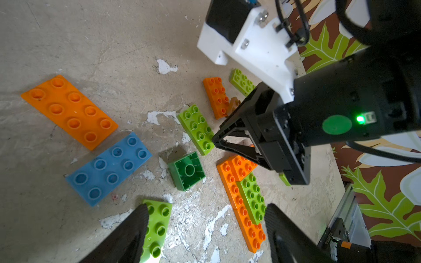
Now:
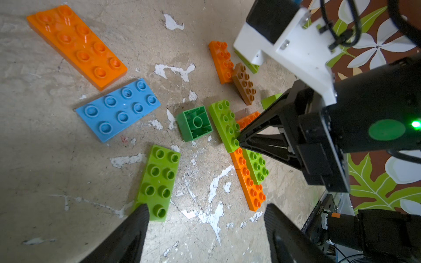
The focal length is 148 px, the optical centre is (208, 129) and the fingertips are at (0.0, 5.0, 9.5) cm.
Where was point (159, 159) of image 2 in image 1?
[149, 216]
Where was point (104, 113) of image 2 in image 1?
[94, 177]
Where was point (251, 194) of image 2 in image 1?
[250, 234]
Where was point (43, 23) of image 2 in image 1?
[35, 99]
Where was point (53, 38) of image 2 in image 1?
[45, 110]
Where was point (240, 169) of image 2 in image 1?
[237, 209]
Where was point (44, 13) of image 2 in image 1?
[37, 89]
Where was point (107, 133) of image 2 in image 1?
[95, 198]
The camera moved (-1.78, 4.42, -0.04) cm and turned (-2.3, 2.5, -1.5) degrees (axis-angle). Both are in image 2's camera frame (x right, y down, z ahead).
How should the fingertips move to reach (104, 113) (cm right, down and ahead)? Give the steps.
Match in image 1: (94, 177)
Lens distortion: small
Without the rotation = (94, 177) rotated by (2.3, -2.5, 1.5) degrees = (84, 169)
Shift in y = 169 − 113 = 56 px
Pixels from centre = 169 − 129 = 40 px
Depth = (focal length × move down − pixels from centre × move ahead) / shift = (148 × 4.42 − 40 × (-0.04)) / 56 = (654.16 − (-1.6)) / 56 = 655.76 / 56 = 11.7 cm
Right of the camera = (x − centre x) × depth / focal length = (104 − 208) × 11.7 / 148 = -8.2 cm
Down from the camera = (y − centre y) × depth / focal length = (113 − 129) × 11.7 / 148 = -1.3 cm
From the fingertips = (right, down, depth) − fingertips = (-8.2, -1.3, 11.7) − (0.0, 5.0, 9.5) = (-8.2, -6.3, 2.2) cm
Would closing now pinch that exact spot? no
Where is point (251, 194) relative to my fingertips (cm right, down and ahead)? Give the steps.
Match in image 1: (250, 234)
Lens distortion: small
Without the rotation = (250, 234) rotated by (2.3, -2.5, 1.5) degrees = (240, 225)
Shift in y = 225 − 194 = 31 px
Pixels from centre = 225 − 129 = 96 px
Depth = (focal length × move down − pixels from centre × move ahead) / shift = (148 × 4.42 − 96 × (-0.04)) / 31 = (654.16 − (-3.84)) / 31 = 658 / 31 = 21.2 cm
Right of the camera ≈ 6.2 cm
Down from the camera ≈ 8.7 cm
From the fingertips = (right, down, depth) − fingertips = (6.2, 8.7, 21.2) − (0.0, 5.0, 9.5) = (6.2, 3.7, 11.7) cm
Would closing now pinch that exact spot? no
